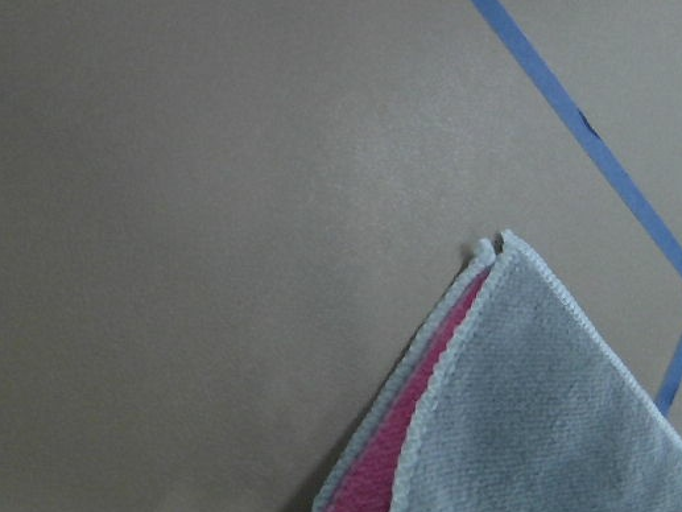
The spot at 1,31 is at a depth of thirteen centimetres.
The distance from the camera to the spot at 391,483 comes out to seventeen centimetres.
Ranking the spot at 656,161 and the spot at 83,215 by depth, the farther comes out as the spot at 656,161.
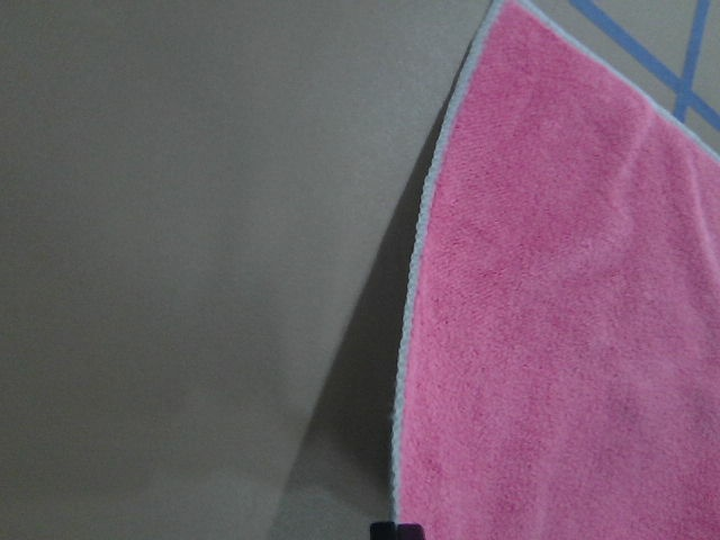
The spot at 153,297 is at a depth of seventeen centimetres.
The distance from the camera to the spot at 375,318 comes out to twenty centimetres.
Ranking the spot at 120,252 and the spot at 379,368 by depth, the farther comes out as the spot at 379,368.
